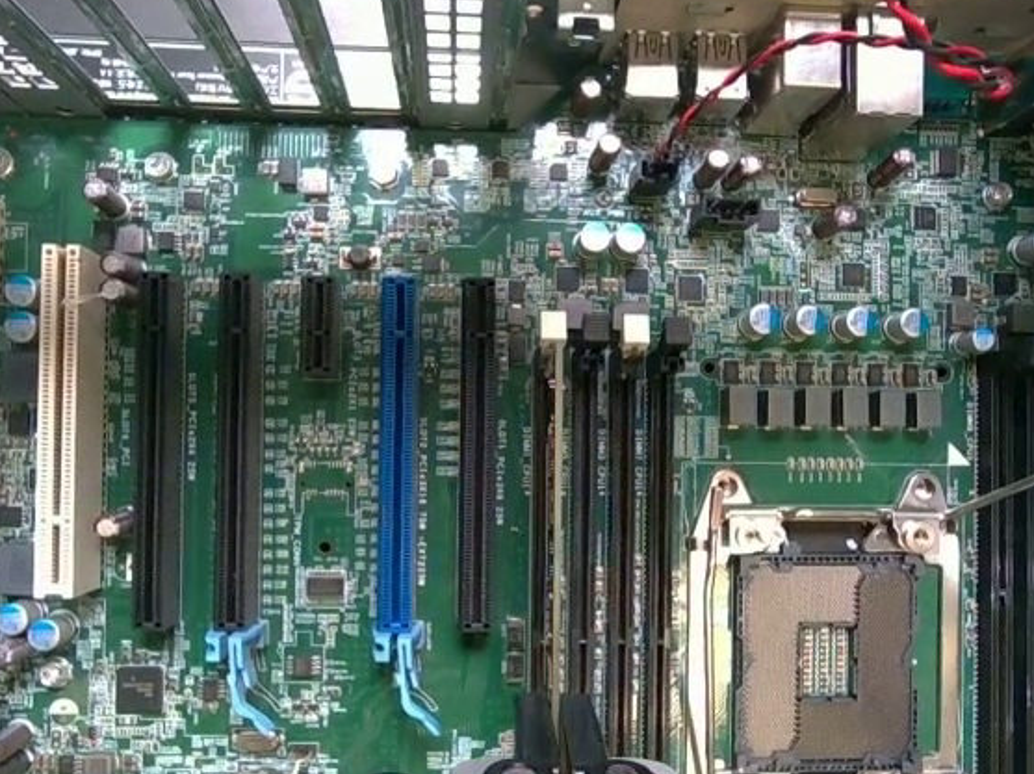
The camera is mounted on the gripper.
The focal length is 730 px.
**Question:** Quick check: width of the empty processor socket?
Options: 4.9 centimeters | 10.3 centimeters
**Answer:** 4.9 centimeters

**Question:** what is distance of the empty processor socket to the camera
Options: 19.9 centimeters | 41.7 centimeters | 183.2 centimeters | 87.4 centimeters
**Answer:** 19.9 centimeters

